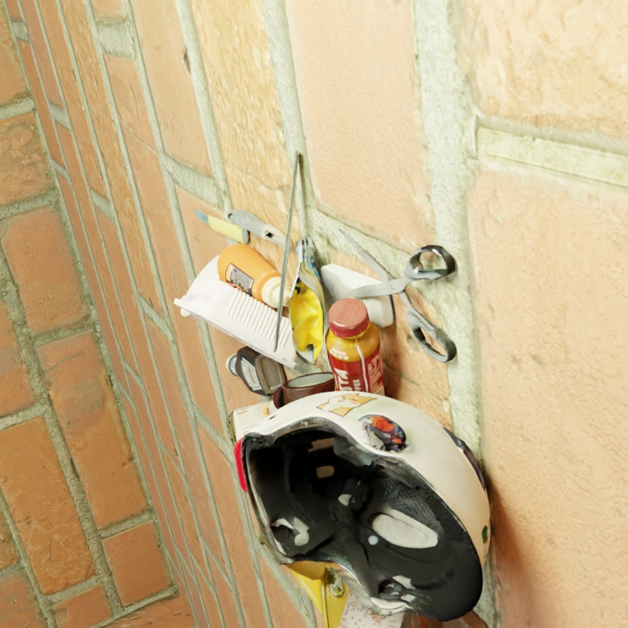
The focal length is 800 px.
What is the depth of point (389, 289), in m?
0.774
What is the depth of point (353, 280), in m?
0.876
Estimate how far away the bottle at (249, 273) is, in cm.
111.9
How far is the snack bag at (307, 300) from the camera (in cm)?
91.1
